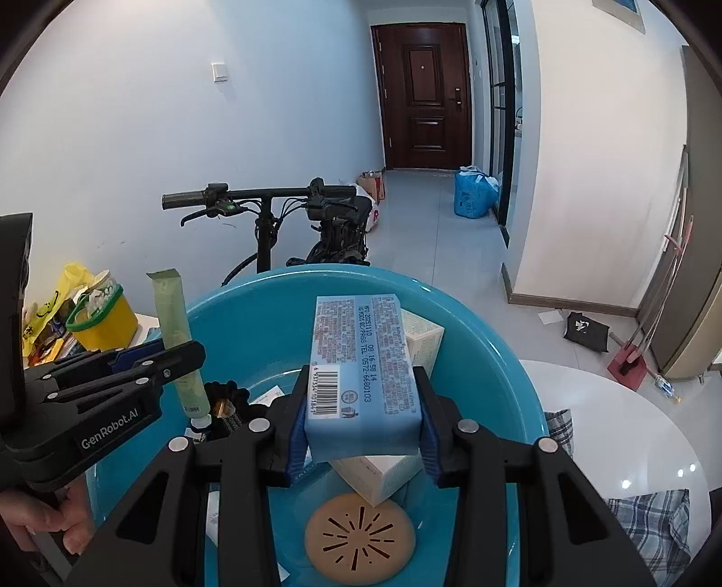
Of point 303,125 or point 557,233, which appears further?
point 303,125

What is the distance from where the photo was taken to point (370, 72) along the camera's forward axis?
2.46 m

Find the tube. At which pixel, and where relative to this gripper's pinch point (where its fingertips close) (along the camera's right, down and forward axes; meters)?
(171, 310), offset (-0.121, -0.031, 0.019)

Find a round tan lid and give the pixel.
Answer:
[359, 542]

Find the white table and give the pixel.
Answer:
(632, 429)

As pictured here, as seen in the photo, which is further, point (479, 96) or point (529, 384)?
point (479, 96)

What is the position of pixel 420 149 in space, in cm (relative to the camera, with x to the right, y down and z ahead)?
(82.4, -204.3, 327.4)

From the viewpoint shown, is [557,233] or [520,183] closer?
[557,233]

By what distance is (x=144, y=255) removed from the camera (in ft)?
2.19

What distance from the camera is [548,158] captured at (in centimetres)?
84.6

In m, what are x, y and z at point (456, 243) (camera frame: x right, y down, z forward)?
(0.699, -0.423, 1.890)

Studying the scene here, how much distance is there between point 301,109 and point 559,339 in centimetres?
194.2

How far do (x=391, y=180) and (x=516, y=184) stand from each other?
1.71 meters

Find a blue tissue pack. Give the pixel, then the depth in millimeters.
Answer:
[361, 361], 106 millimeters

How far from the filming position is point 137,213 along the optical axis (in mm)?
611

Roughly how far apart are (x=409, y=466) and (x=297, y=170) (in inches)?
64.12

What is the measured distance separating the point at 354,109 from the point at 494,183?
1454 millimetres

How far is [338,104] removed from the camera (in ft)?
6.00

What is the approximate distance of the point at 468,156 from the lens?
3.12m

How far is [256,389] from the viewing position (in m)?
0.27

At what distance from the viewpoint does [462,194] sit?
2124 mm
